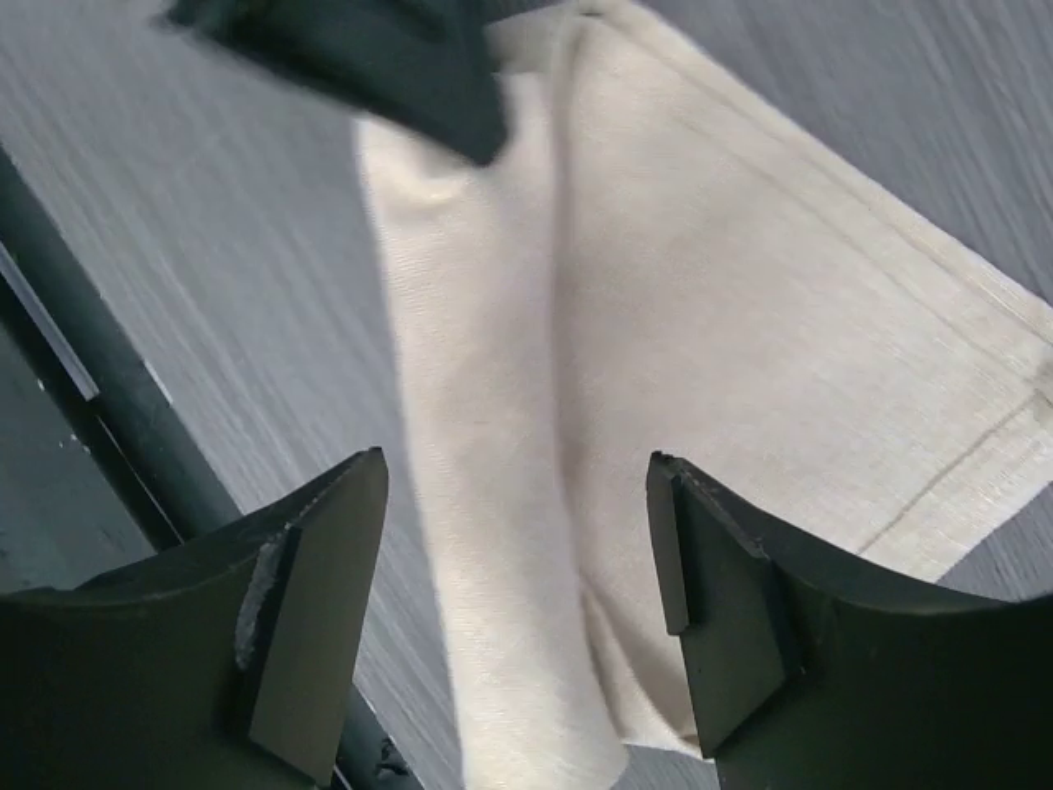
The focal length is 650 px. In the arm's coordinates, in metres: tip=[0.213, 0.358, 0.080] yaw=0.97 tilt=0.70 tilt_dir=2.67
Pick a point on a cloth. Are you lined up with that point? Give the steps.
Cloth: at (667, 275)
Spot straight below the gripper: (534, 431)
Offset right in the picture ≈ 0.037 m
Offset up in the picture ≈ 0.045 m
Picture right, in the arm's axes = (cos(yaw), sin(yaw)) = (cos(0.97), sin(0.97)) = (0.565, 0.825)
Picture up, in the arm's axes = (-sin(yaw), cos(yaw)) = (-0.825, 0.565)
Move = offset right × picture right + offset up × picture up = 0.037 × (0.565, 0.825) + 0.045 × (-0.825, 0.565) = (-0.016, 0.056) m
Goal = tip + move = (0.213, 0.358) + (-0.016, 0.056) = (0.197, 0.414) m
Distance to move = √((-0.016)² + 0.056²) = 0.058 m
Lined up (within 0.02 m)? 0.058 ≥ 0.02, so no
